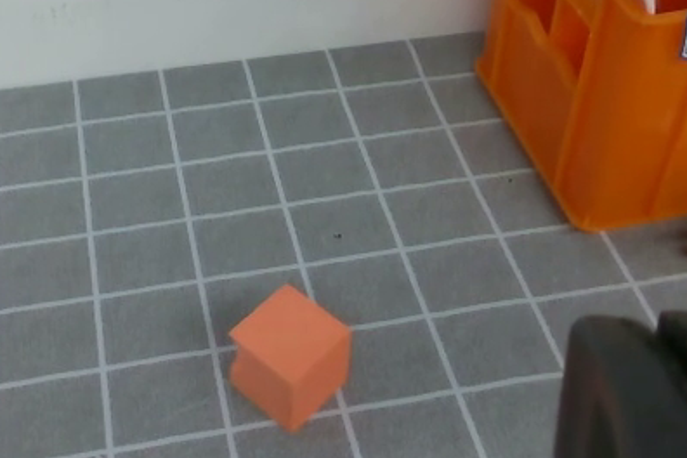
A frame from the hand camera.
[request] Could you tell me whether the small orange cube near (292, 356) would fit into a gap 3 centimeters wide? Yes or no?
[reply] No.
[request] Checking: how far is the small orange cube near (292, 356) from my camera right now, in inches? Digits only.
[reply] 16.8
